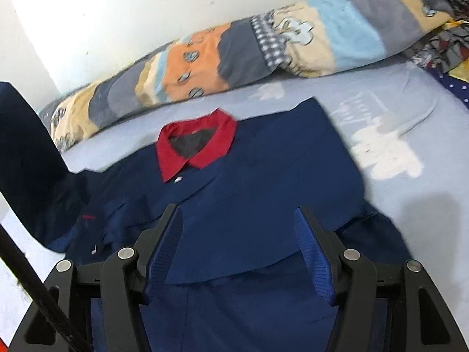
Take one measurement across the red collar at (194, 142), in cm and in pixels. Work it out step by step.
True size ~ 16.8 cm
Opposite edges: (156, 157), (236, 127)
Size in pixels = sqrt((236 - 156)**2 + (157 - 127)**2) = 85 px
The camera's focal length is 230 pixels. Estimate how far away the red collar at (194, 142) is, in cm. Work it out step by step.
Depth = focal length * true size / size in pixels = 230 * 16.8 / 85 = 45.5 cm
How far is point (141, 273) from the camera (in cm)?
6.3
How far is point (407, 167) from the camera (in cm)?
23.4
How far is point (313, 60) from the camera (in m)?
0.485
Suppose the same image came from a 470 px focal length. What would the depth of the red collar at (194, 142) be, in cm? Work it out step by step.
Depth = focal length * true size / size in pixels = 470 * 16.8 / 85 = 92.9 cm
